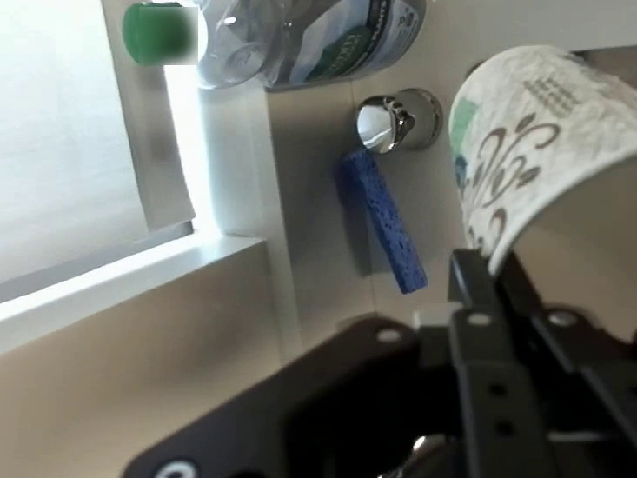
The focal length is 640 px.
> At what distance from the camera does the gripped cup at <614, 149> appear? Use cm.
13.6 cm
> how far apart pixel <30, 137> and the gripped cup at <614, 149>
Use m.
0.386 m
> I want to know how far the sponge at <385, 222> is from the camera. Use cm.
46.1 cm
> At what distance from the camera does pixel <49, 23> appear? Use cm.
42.4 cm
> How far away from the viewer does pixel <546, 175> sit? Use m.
0.145 m
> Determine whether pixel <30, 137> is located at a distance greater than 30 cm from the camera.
Yes
